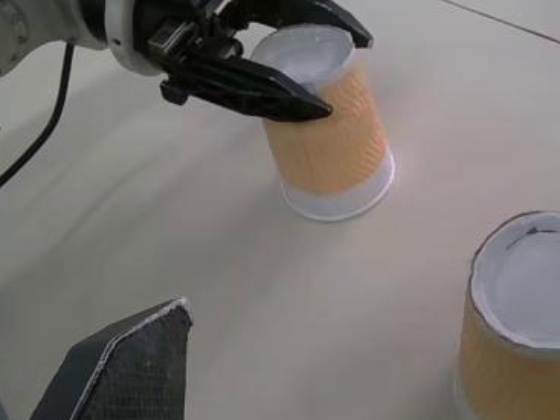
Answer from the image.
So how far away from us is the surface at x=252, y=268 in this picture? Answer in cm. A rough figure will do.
That's 33 centimeters.
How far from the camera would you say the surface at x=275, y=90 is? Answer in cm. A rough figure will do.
I'd estimate 28 centimeters.
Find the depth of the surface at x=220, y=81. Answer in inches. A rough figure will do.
I'd estimate 12 inches.
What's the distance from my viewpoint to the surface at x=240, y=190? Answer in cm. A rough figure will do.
Estimated at 37 centimeters.
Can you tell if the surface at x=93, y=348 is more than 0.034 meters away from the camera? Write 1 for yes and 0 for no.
1
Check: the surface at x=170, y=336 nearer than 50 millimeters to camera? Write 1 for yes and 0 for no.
0
